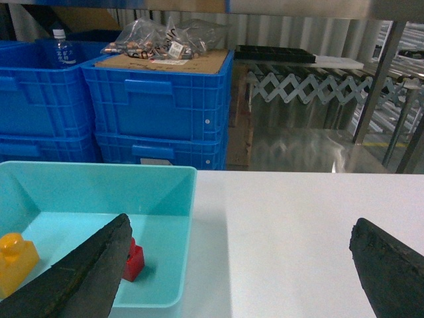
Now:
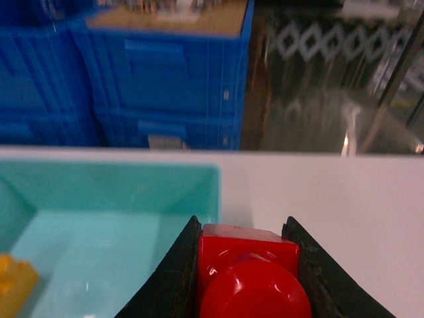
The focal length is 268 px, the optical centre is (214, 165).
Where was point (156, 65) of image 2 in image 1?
[149, 96]
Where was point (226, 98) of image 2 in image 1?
[207, 122]
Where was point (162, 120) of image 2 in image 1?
[153, 142]
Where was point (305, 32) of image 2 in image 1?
[284, 80]
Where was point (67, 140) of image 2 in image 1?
[68, 160]
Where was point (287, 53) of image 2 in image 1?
[269, 96]
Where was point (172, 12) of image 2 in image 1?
[165, 57]
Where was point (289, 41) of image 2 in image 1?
[271, 86]
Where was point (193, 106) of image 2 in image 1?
[179, 130]
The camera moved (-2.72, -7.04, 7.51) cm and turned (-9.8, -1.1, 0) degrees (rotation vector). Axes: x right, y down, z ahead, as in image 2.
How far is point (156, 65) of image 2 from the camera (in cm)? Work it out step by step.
In image 1: (149, 96)
Lens distortion: small
Corrected for the turn = (149, 96) rotated by (9.8, 1.1, 0) degrees = (151, 45)
Shift in y = 45 - 65 = -20 px
Pixels from centre = 45 - 165 = -120 px
Depth = (focal length * move down - pixels from centre * move ahead) / shift = (268 * (-7.04) - (-120) * 7.51) / (-20) = (-1886.72 - (-901.2)) / (-20) = -985.52 / (-20) = 49.3 cm
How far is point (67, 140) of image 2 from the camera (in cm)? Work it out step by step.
In image 1: (68, 160)
Lens distortion: small
Corrected for the turn = (68, 160) rotated by (9.8, 1.1, 0) degrees = (72, 114)
Shift in y = 114 - 140 = -26 px
Pixels from centre = 114 - 165 = -51 px
Depth = (focal length * move down - pixels from centre * move ahead) / shift = (268 * (-7.04) - (-51) * 7.51) / (-26) = (-1886.72 - (-383.01)) / (-26) = -1503.71 / (-26) = 57.8 cm
